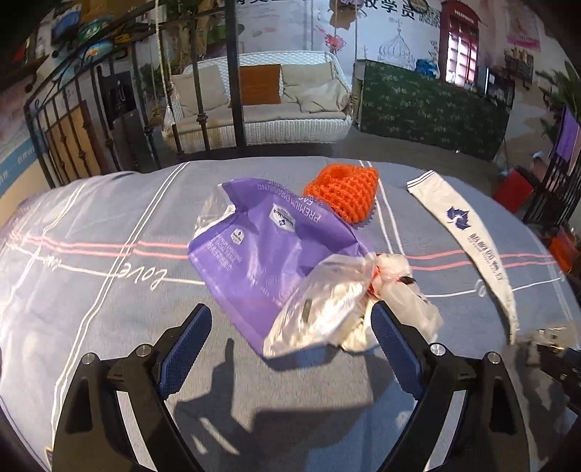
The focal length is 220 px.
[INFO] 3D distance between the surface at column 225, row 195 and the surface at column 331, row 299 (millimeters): 144
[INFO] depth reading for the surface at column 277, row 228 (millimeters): 173
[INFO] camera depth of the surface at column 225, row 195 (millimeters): 205
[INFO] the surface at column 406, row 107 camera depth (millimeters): 1608
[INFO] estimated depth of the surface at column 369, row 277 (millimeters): 122
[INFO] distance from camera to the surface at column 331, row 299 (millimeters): 121
